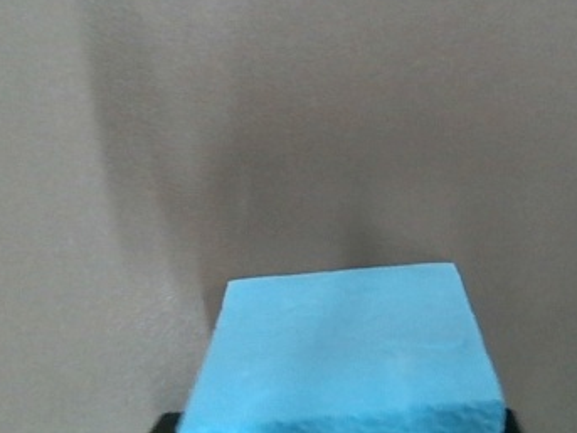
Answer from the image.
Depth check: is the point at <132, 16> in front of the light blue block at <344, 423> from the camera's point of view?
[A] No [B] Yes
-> A
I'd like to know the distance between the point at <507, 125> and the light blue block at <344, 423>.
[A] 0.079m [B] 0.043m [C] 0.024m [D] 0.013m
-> A
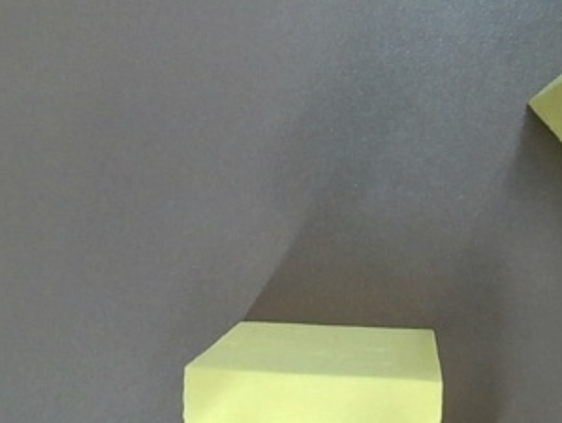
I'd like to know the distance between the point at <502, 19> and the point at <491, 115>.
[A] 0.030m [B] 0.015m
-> A
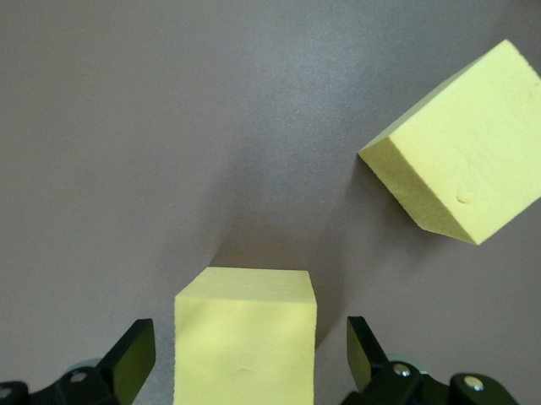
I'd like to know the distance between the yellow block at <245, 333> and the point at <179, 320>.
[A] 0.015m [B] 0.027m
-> B
